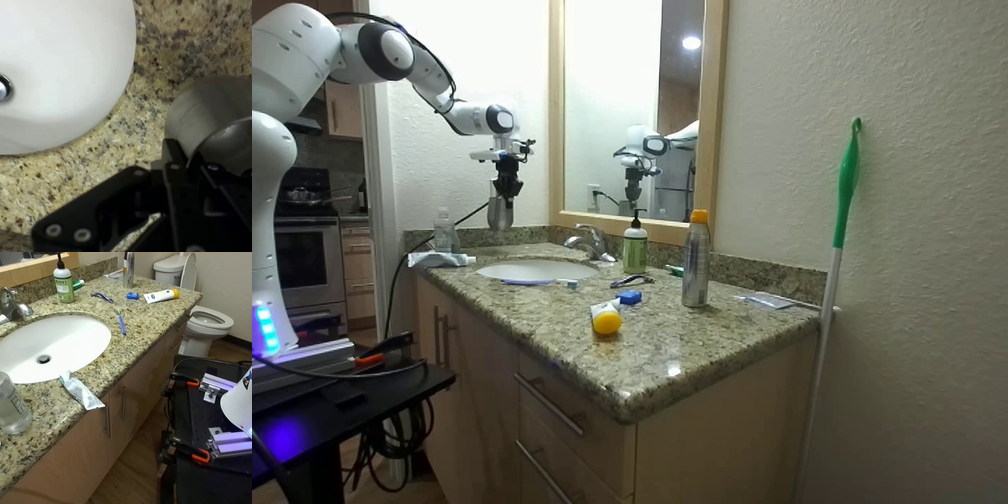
**Question:** What is the direct line distance between the surface at (80, 200) and the silver cup seen at (205, 108) in cm? Just the number.
**Answer:** 10

**Question:** the silver cup seen at (205, 108) vs the surface at (80, 200), which is further away
**Answer:** silver cup seen at (205, 108)

**Question:** Which of these is closer to the viewer: the surface at (191, 74) or the surface at (26, 232)?
**Answer:** surface at (191, 74)

**Question:** What is the distance between the camera and the surface at (191, 211) in cm? Just the number.
**Answer:** 9

**Question:** Depth of the surface at (8, 213) from the viewer in cm? Just the number.
**Answer:** 39

